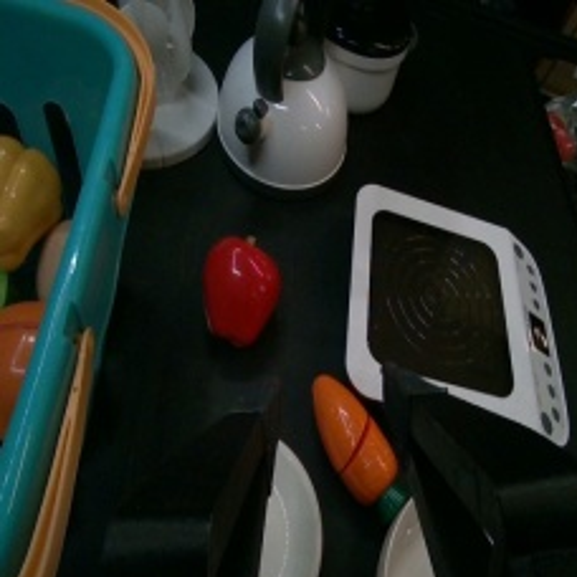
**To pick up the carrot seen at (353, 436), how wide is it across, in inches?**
1.2 in

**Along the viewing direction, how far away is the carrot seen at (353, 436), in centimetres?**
24.3 cm

